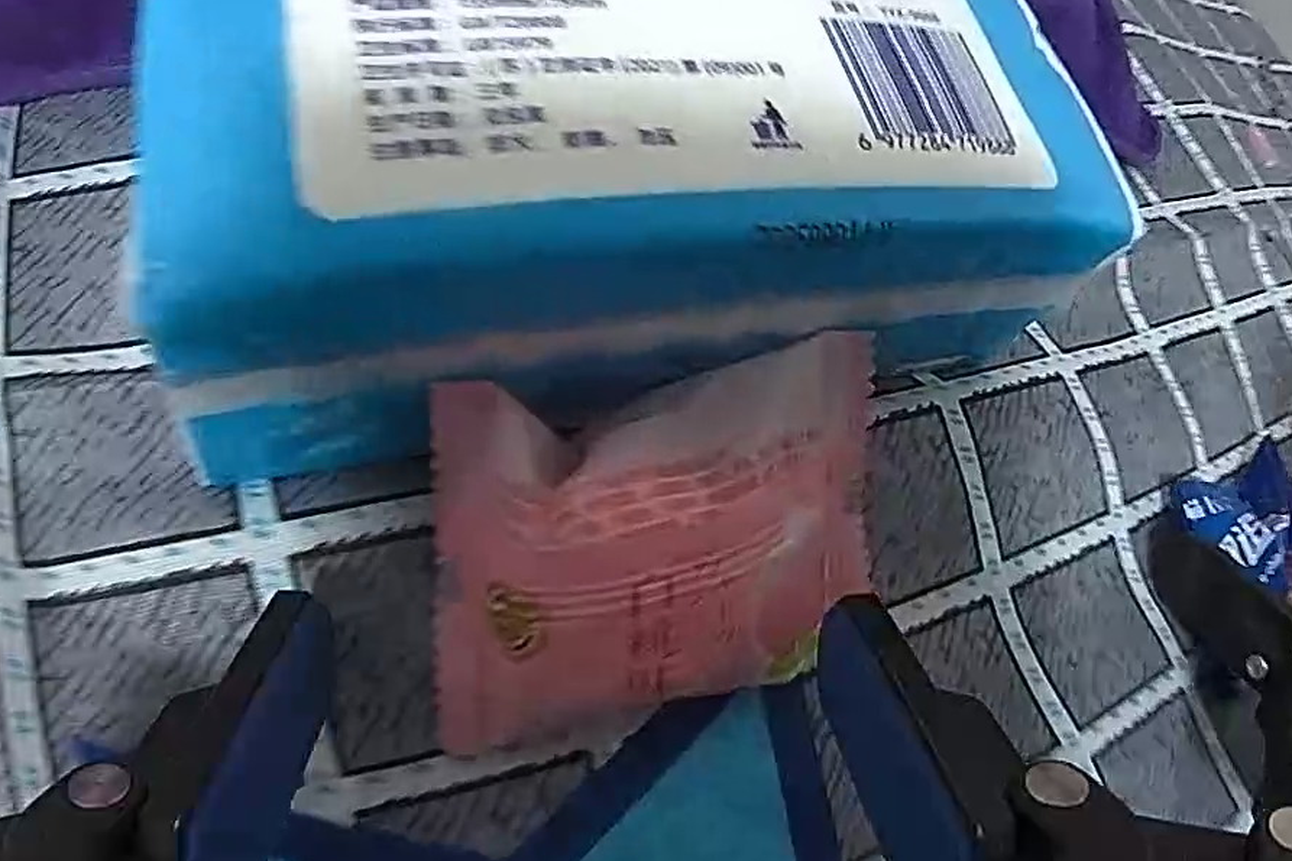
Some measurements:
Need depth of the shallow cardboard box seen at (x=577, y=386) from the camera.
Shallow cardboard box not visible.
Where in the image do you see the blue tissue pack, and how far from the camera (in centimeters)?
(x=593, y=99), 10.5 cm
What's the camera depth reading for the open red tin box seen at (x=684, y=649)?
Not in the image.
